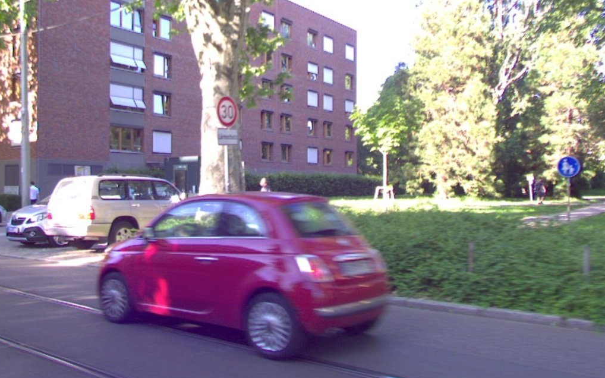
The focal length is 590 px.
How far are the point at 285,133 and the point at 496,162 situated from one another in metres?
22.0

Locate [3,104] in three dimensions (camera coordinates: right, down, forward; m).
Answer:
(-20.69, -5.65, 39.44)

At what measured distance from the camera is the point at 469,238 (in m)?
9.50

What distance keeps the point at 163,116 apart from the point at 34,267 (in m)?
36.3

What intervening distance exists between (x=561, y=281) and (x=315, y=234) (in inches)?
140

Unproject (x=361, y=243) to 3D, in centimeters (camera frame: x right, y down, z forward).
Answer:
(48, 44, 500)

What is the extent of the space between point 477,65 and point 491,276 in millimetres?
35263

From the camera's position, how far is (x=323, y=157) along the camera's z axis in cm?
6731

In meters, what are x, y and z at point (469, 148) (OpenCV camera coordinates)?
(11.66, -2.79, 42.57)

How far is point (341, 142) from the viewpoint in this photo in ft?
231

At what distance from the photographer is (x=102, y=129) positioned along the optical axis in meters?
41.6

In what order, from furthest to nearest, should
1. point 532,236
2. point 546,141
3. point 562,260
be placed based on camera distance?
point 546,141
point 532,236
point 562,260

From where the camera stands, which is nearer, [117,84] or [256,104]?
[256,104]

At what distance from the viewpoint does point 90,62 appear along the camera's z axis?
4077 centimetres

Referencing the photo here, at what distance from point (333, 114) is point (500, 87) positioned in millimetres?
18438

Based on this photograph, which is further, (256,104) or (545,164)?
(545,164)

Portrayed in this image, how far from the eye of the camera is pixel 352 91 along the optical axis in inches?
2868

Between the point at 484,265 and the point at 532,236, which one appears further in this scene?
the point at 532,236

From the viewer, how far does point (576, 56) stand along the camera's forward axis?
4531 cm

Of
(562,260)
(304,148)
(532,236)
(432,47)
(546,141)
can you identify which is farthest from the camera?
(304,148)

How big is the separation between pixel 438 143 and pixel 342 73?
2896cm

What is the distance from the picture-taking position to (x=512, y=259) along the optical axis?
28.5 ft

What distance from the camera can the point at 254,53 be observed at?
1443cm
